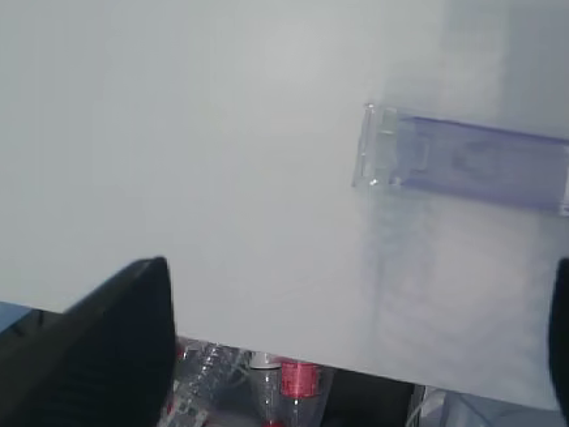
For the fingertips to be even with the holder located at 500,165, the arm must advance 6.2in.
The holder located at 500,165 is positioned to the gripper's right.
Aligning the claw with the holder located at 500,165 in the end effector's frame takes 2.5in to the right and 1.8in down.
